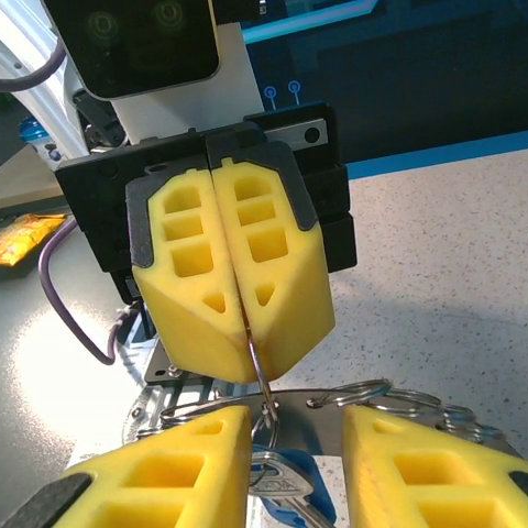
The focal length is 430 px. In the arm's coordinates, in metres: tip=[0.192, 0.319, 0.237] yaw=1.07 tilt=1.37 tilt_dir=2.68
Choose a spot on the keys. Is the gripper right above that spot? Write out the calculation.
Keys: pixel (282, 482)
Going straight down, the gripper lands at: (321, 493)
Gap right in the picture ≈ -0.011 m
Gap up in the picture ≈ 0.003 m
Picture right, in the arm's axes = (cos(yaw), sin(yaw)) = (cos(1.07), sin(1.07)) = (0.480, 0.877)
Picture up, in the arm's axes = (-sin(yaw), cos(yaw)) = (-0.877, 0.480)
Move = gap right * picture right + gap up * picture up = -0.011 * (0.480, 0.877) + 0.003 * (-0.877, 0.480) = (-0.008, -0.008) m
Goal = tip + move = (0.192, 0.319) + (-0.008, -0.008) = (0.184, 0.311) m
Length of the move = sqrt((-0.008)^2 + (-0.008)^2) = 0.011 m
Lined up (within 0.02 m)? 0.011 < 0.02, so yes
